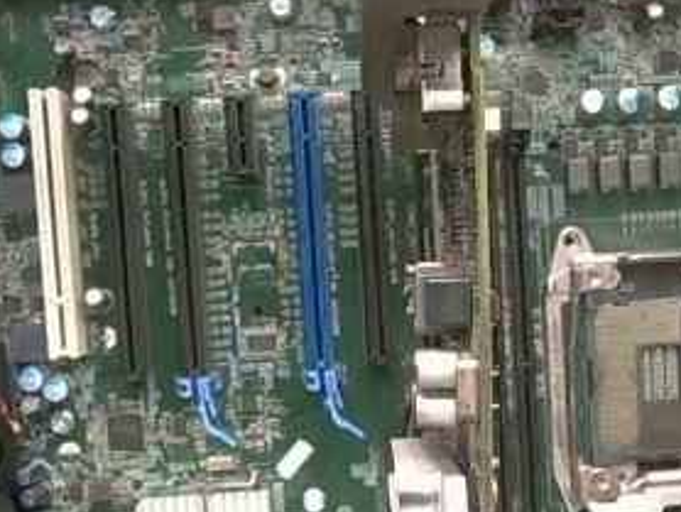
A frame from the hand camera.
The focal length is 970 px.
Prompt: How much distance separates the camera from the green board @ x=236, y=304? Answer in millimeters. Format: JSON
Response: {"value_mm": 323}

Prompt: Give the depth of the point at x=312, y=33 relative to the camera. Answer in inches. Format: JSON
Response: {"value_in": 12.8}

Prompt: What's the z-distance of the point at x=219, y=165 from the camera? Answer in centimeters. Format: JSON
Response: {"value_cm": 32.4}

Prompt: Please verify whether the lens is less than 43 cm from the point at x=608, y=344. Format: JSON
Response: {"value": true}

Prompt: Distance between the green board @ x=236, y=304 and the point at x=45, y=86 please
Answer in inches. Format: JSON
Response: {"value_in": 3.7}

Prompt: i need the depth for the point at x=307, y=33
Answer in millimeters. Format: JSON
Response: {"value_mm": 326}

